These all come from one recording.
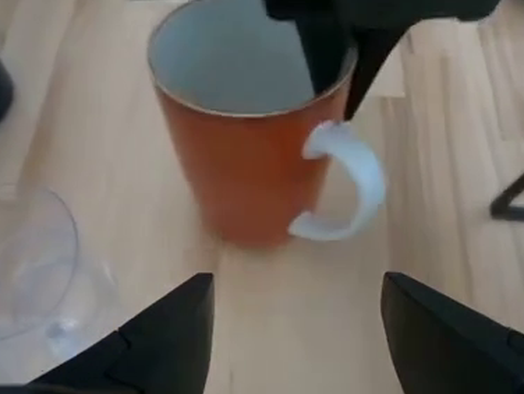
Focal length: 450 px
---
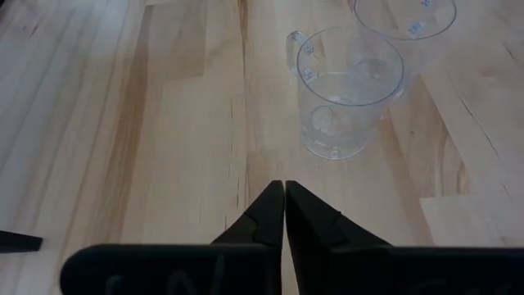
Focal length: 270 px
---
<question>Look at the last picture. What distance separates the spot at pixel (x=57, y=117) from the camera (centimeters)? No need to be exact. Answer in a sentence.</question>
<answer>From where the picture was taken, the spot at pixel (x=57, y=117) is about 30 centimetres away.</answer>
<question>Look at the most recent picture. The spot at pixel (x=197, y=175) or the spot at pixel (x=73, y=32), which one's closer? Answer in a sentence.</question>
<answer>In the comparison between the spot at pixel (x=73, y=32) and the spot at pixel (x=197, y=175), the closer to the camera is the spot at pixel (x=197, y=175).</answer>
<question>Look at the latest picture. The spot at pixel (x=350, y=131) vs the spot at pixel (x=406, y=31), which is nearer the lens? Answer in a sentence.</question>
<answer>Of the spot at pixel (x=350, y=131) and the spot at pixel (x=406, y=31), the one in front from the camera's view is the spot at pixel (x=350, y=131).</answer>
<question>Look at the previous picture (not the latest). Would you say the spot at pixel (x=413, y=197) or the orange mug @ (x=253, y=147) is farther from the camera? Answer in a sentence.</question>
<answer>Of the spot at pixel (x=413, y=197) and the orange mug @ (x=253, y=147), the camera is farther from the spot at pixel (x=413, y=197).</answer>
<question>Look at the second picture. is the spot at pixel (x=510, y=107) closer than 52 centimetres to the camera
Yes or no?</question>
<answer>yes</answer>
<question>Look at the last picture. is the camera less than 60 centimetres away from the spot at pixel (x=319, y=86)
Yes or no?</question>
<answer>yes</answer>
